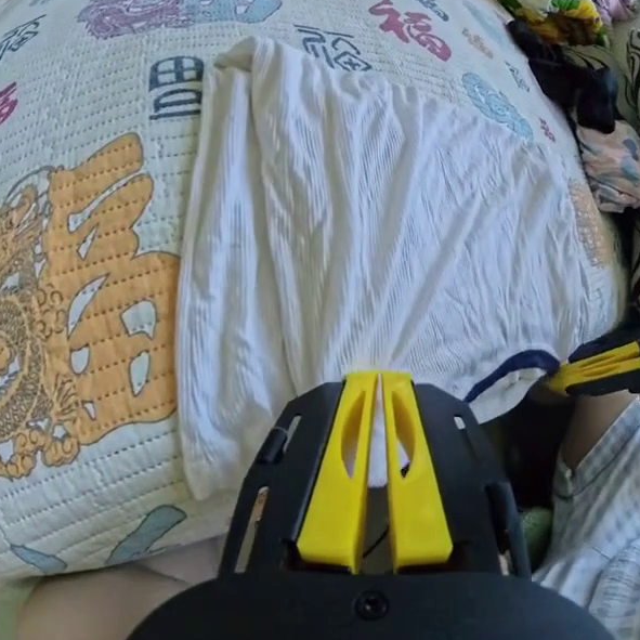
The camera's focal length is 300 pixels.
The distance between the lens and the point at (256, 301) is 0.203 meters.
The camera sees the point at (388, 258) at a depth of 0.250 meters.
The 3D distance between the point at (530, 223) and the point at (505, 158) comes to 0.100 meters.
